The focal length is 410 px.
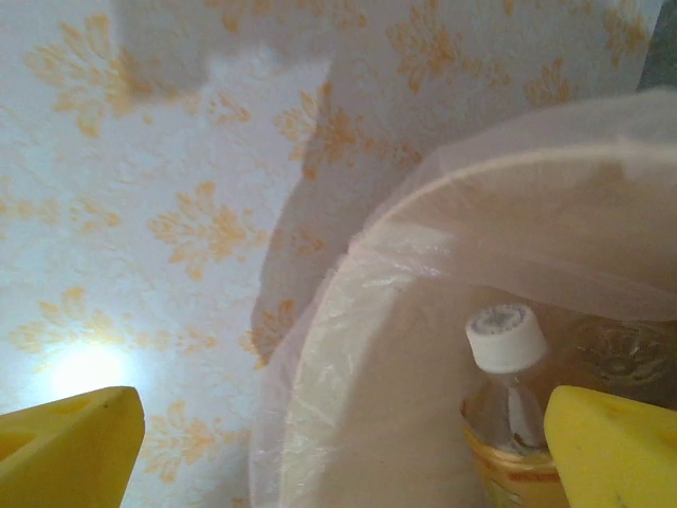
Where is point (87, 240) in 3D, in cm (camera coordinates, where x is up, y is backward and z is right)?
(0.5, -22.4, -14.0)

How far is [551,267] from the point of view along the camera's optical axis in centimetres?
16.6

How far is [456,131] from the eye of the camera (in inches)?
11.85

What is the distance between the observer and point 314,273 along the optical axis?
28.3 cm

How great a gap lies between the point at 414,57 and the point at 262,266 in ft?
0.560

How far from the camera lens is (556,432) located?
0.090 m

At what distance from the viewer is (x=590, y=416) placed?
0.256ft

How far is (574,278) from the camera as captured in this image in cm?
17.3

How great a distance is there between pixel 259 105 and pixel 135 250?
110mm

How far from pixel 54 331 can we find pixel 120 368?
4.2cm

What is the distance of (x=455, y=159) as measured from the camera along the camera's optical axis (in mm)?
118

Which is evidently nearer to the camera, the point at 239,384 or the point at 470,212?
the point at 470,212

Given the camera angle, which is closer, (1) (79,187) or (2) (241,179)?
(1) (79,187)

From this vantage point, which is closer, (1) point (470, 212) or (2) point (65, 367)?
(1) point (470, 212)

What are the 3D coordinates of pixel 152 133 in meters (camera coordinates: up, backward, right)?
(0.064, -0.225, -0.104)

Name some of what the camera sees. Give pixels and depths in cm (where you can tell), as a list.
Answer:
- liner (349, 319): 19.5 cm
- white-capped orange bottle (508, 350)

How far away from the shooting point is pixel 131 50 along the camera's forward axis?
21.2 centimetres

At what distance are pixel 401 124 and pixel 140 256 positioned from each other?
0.611 ft
